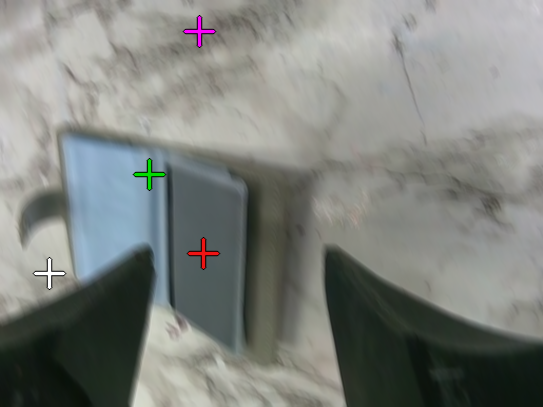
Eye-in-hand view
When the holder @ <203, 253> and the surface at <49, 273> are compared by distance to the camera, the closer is the holder @ <203, 253>.
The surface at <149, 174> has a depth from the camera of 217mm.
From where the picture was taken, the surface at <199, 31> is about 192mm away.
